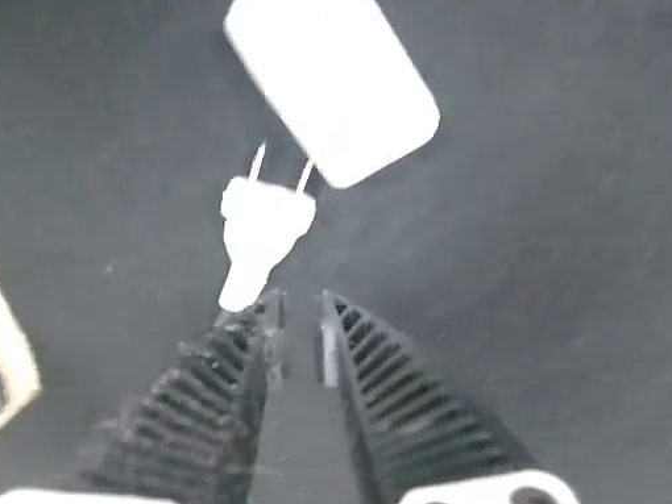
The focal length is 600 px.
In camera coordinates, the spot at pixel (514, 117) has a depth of 15.7 centimeters.
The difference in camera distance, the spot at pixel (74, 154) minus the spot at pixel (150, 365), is -3.5 centimeters.
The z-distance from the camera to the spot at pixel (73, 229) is 17.7 centimeters.
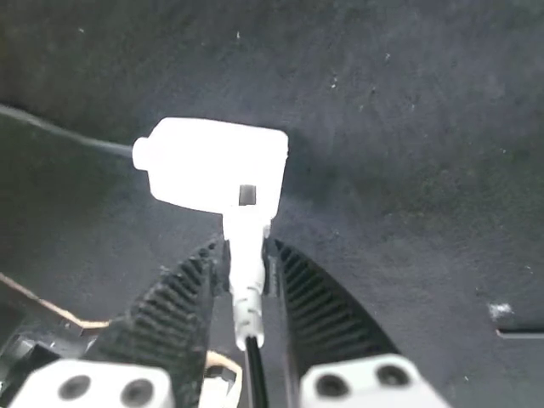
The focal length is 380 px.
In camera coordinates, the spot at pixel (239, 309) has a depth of 11.8 centimeters.
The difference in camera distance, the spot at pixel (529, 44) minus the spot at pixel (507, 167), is -2.6 centimeters.
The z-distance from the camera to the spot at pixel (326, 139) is 14.3 centimeters.
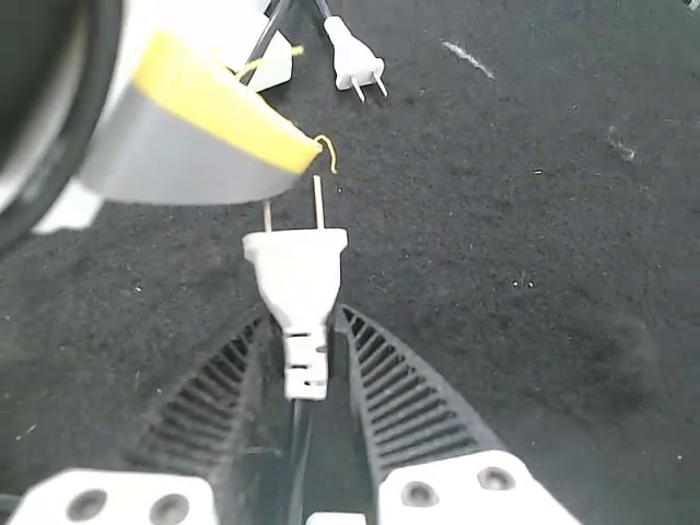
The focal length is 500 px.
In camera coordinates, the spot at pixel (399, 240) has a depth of 21.3 centimeters.
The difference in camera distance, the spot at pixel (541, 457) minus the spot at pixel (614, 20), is -13.1 centimeters.
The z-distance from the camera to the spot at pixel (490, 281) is 21.0 centimeters.
